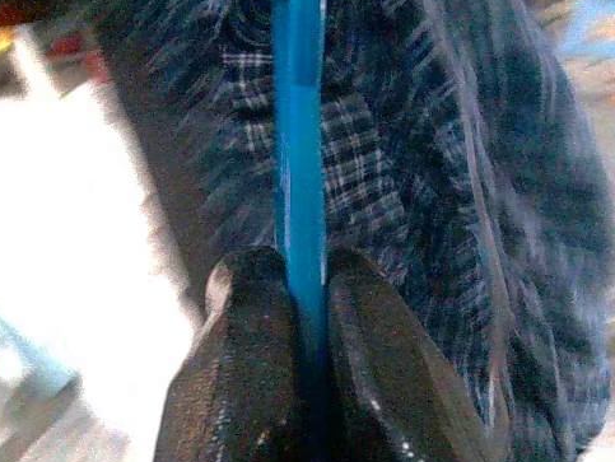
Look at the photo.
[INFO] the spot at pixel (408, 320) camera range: 6.9 centimeters
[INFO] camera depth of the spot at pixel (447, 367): 6.6 centimeters
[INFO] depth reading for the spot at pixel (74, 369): 104.5 centimeters
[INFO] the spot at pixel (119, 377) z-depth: 103.5 centimeters
